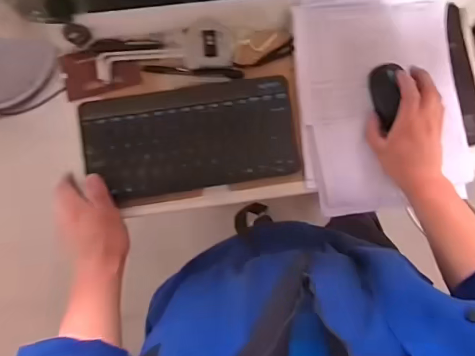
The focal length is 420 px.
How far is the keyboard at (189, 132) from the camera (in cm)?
57.0
